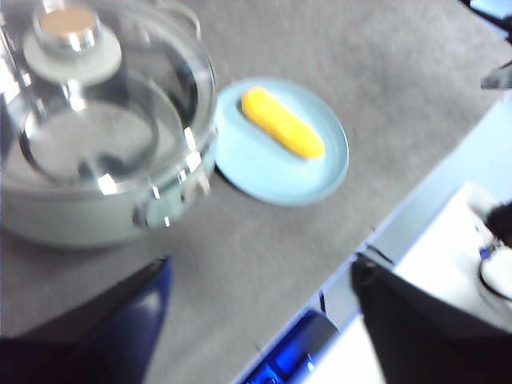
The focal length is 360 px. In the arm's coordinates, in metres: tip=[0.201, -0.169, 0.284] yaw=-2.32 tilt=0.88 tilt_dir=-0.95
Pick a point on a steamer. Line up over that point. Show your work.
Steamer: at (81, 211)
Going straight down, the gripper lands at: (199, 346)
Offset right in the image ≈ -0.109 m
Offset up in the image ≈ 0.086 m
Image right, in the arm's axes = (cos(yaw), sin(yaw)) = (cos(-2.32), sin(-2.32)) = (-0.681, -0.732)
Image up, in the arm's axes = (-sin(yaw), cos(yaw)) = (0.732, -0.681)
Move = offset right * image right + offset up * image up = -0.109 * (-0.681, -0.732) + 0.086 * (0.732, -0.681) = (0.137, 0.021) m
Target = tip + move = (0.201, -0.169) + (0.137, 0.021) = (0.338, -0.148) m
Distance to move = sqrt(0.137^2 + 0.021^2) = 0.139 m
Lined up before the move (within 0.02 m)? 0.139 >= 0.02, so no
